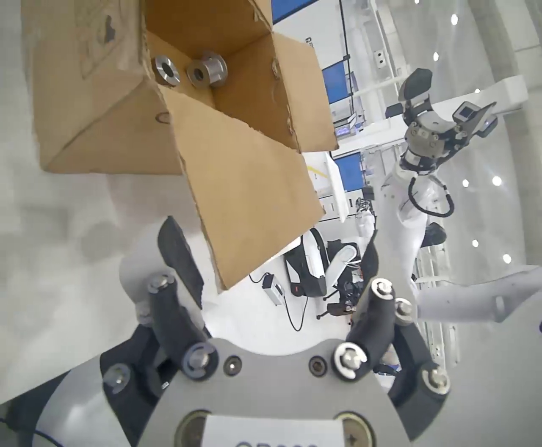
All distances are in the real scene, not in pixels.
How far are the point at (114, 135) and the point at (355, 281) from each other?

As the crow flies, the point at (114, 135) to the point at (355, 281) is 2.74 m.

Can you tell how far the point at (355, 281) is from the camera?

From the lens, the point at (355, 281) is about 2.51 m away.

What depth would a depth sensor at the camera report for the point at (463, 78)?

The range from the camera to the point at (463, 78) is 3.53 m.

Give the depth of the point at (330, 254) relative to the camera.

The distance between the lens and the point at (330, 254) is 2.24 m.

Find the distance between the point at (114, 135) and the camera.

The range from the camera to the point at (114, 135) is 0.14 m.

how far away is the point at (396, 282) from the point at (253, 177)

From the point at (253, 177) to the point at (396, 282) it is 0.13 m.

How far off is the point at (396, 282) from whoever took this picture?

The camera sees the point at (396, 282) at a depth of 0.09 m.

